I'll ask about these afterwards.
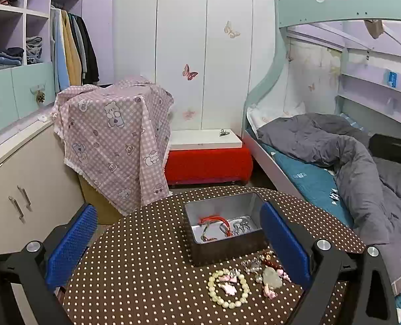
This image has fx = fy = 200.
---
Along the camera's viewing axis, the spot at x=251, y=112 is 1.645 metres out.
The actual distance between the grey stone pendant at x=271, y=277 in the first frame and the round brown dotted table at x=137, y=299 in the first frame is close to 0.204 metres.
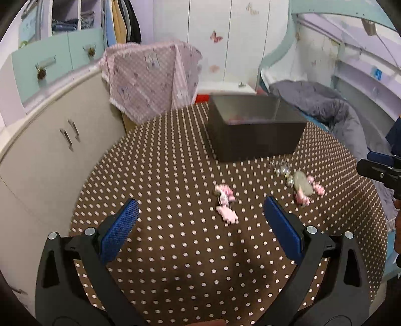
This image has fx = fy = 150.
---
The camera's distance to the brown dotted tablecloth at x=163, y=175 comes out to 0.199 metres.
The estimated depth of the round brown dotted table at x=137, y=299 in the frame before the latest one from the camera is 0.238 metres.
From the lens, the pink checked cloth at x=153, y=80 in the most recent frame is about 0.798 metres away.
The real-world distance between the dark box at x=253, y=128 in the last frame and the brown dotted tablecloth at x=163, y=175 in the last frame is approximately 0.131 metres.
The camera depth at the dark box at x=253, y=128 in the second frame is 0.184 metres.
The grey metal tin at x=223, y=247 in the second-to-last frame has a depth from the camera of 0.288 metres.
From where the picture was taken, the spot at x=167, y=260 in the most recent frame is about 0.121 metres away.
